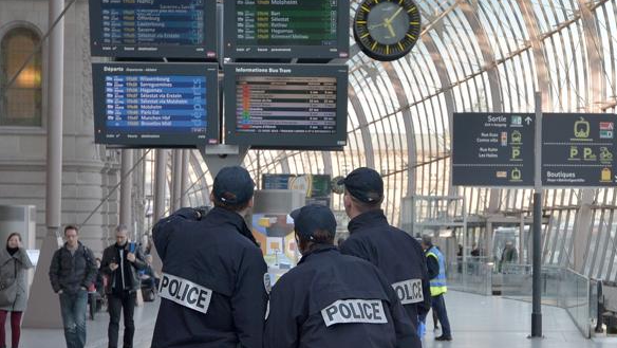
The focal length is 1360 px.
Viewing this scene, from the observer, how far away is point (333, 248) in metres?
5.82

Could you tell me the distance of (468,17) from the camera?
57.9 metres

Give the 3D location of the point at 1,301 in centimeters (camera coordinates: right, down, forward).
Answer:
(-355, 148, 1570)

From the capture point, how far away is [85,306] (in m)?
15.6

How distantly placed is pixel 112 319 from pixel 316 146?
5.01 meters

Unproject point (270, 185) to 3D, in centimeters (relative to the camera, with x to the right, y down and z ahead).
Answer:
(-172, 53, 6228)

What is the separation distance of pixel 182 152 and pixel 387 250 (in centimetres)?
4332

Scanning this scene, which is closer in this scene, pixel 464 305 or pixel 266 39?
pixel 266 39

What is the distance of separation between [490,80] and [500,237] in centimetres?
676

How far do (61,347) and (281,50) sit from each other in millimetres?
7316

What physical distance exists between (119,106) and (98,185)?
73.5 feet

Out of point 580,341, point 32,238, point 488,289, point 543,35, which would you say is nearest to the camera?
point 580,341

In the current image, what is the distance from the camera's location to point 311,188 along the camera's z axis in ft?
206

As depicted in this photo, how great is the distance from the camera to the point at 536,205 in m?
23.1

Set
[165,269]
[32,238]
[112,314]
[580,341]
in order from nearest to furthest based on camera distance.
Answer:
1. [165,269]
2. [112,314]
3. [580,341]
4. [32,238]

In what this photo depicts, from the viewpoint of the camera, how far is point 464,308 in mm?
31770

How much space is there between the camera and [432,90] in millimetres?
69923

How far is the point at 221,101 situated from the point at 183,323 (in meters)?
6.09

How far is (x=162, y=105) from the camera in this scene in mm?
12171

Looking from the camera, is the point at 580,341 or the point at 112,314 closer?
the point at 112,314

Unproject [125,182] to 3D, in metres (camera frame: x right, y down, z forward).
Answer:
(-4.44, 0.20, 32.88)

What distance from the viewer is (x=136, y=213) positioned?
176ft

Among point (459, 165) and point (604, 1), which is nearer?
point (459, 165)
